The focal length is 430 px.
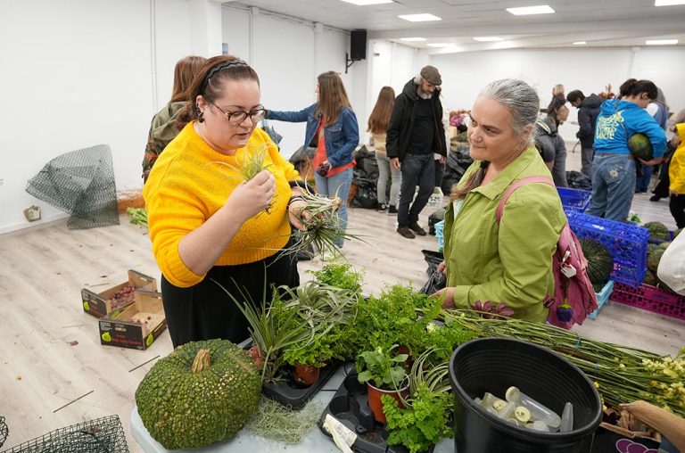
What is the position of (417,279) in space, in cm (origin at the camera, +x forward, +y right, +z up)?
(379, 66, -46)

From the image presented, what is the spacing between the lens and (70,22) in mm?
4641

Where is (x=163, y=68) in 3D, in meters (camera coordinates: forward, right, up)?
(5.77, -2.38, 2.11)

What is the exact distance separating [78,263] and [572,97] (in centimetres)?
701

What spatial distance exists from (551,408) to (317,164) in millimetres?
3276

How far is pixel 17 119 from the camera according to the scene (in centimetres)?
439

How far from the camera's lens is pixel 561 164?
4344 mm

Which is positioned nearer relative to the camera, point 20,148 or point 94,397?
point 94,397

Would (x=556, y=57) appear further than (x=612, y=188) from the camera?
Yes

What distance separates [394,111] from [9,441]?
3.76 metres

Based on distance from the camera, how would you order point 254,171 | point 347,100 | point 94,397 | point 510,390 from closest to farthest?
point 510,390
point 254,171
point 94,397
point 347,100

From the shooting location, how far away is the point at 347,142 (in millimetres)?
3795

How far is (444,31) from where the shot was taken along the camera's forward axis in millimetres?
9445

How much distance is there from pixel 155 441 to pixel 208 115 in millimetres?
833

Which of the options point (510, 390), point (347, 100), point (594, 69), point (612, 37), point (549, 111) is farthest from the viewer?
point (594, 69)

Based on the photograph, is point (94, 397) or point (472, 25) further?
point (472, 25)

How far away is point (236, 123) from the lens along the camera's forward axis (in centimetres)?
122

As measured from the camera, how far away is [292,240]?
169cm

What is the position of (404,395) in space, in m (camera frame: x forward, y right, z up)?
(0.94, 0.13, -0.37)

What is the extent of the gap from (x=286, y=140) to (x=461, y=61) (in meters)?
8.78

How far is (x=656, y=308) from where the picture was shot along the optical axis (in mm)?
3357

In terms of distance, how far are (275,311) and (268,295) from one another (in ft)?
1.34

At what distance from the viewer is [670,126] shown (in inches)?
345
